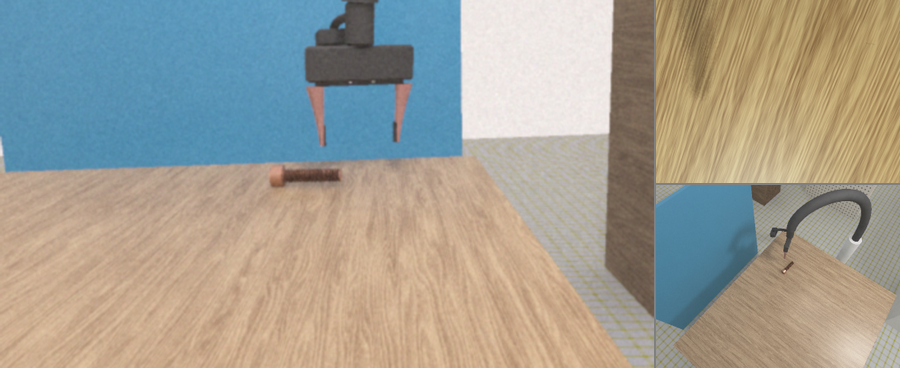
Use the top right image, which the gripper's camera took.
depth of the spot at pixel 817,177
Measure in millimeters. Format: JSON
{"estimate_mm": 204}
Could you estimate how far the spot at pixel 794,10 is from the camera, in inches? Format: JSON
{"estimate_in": 7.2}
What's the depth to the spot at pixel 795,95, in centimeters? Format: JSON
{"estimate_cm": 19.3}
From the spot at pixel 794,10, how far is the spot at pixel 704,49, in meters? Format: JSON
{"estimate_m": 0.046}
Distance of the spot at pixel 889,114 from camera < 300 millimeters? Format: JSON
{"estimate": true}
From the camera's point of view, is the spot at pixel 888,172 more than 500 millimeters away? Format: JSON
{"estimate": false}
